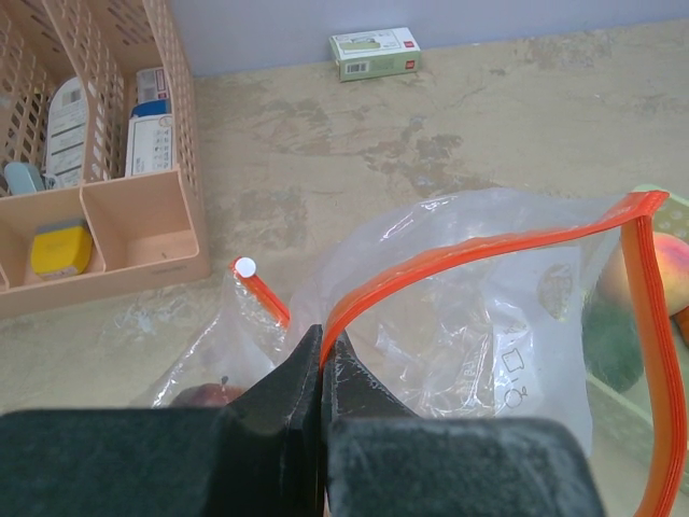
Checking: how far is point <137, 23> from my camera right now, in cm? 49.0 cm
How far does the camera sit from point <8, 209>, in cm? 35.1 cm
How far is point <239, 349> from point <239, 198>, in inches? 7.7 in
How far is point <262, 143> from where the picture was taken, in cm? 50.4 cm
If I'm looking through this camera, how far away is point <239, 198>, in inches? 18.2 in
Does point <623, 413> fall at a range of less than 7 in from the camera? no
